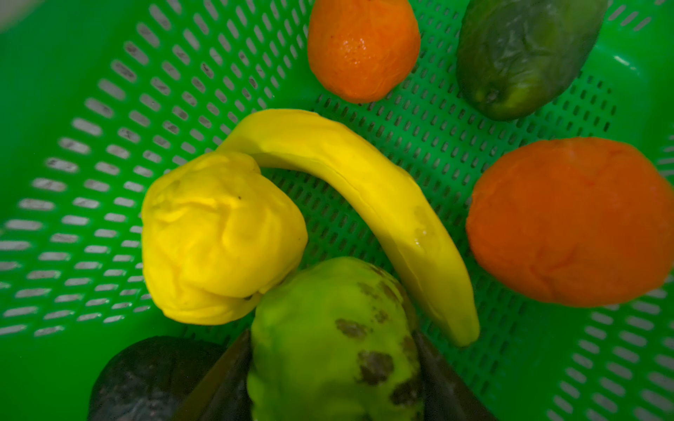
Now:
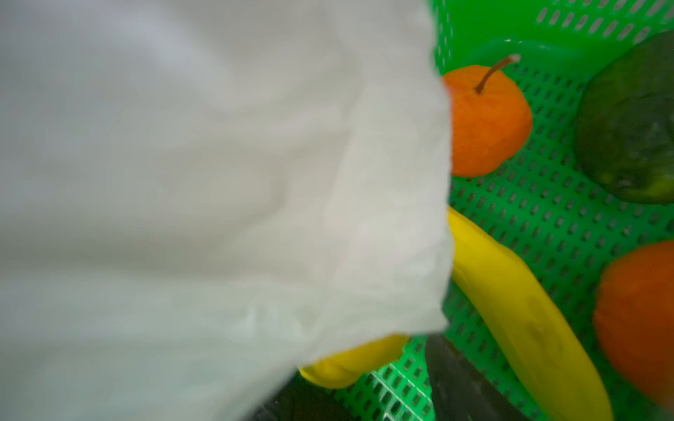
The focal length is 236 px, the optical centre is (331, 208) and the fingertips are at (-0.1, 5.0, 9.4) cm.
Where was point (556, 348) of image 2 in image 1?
[436, 249]
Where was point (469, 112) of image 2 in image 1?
[359, 18]
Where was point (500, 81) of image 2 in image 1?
out of view
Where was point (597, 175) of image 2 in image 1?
[473, 94]
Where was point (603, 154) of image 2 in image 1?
[476, 69]
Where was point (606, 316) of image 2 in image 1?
[475, 219]
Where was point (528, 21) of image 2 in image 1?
out of view
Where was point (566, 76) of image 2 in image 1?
[453, 7]
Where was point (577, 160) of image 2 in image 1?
[459, 85]
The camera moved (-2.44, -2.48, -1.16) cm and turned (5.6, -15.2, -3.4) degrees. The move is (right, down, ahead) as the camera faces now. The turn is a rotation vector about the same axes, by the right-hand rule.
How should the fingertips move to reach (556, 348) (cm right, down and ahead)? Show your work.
Same point in image 1: (436, 249)
Lens distortion: small, but non-square pixels can throw off triangulation
Estimated depth ≈ 9.9 cm
Right of the camera ≈ 9.5 cm
Down from the camera ≈ 5.5 cm
From the fingertips = (right, down, depth) - fingertips = (9.5, 5.5, 9.9) - (-0.1, 5.0, 9.4) = (9.6, 0.5, 0.5) cm
Is that point where the fingertips would close? no
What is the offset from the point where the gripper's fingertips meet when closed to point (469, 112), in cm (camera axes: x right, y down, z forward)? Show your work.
Same point in image 1: (359, 18)
Lens distortion: small
Without the rotation = (359, 18) rotated by (-5.6, 15.2, 3.4) degrees = (433, 45)
Disparity in y = 45 - 112 = -67 px
Pixels from centre = 45 - 208 = -163 px
Depth = (focal length · move down - pixels from centre · move ahead) / disparity = (236 · (-2.48) - (-163) · (-1.16)) / (-67) = (-585.28 - 189.08) / (-67) = -774.36 / (-67) = 11.6 cm
Right of the camera ≈ 6.8 cm
Down from the camera ≈ -4.5 cm
From the fingertips = (right, down, depth) - fingertips = (6.8, -4.5, 11.6) - (-0.1, 5.0, 9.4) = (6.9, -9.5, 2.2) cm
Is that point where the fingertips would close? no
